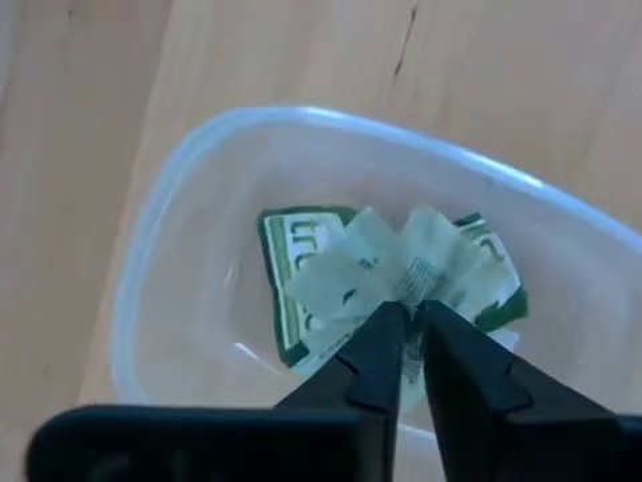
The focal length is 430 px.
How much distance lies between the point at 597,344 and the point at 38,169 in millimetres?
201

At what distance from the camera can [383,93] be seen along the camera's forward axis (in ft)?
0.453

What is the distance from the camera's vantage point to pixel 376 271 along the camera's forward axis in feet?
0.408

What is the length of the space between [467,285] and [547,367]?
0.052m

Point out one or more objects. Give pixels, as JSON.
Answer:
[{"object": "clear plastic tub", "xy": [193, 174]}]

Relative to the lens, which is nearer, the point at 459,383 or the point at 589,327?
the point at 459,383

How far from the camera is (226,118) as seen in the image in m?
0.146

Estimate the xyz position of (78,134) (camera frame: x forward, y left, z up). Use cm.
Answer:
(15.2, 8.1, 3.6)

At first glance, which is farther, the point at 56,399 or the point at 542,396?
the point at 56,399

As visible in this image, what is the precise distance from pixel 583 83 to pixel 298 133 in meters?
0.092

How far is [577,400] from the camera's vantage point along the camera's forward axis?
0.057 metres

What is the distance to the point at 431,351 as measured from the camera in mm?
86

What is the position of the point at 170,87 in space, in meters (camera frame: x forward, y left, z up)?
(0.146, 0.049, 0.050)

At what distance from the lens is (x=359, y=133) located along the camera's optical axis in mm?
140

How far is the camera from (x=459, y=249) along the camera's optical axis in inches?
4.85

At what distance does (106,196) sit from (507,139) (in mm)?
136

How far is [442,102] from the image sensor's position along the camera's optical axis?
0.136 m

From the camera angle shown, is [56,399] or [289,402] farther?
[56,399]
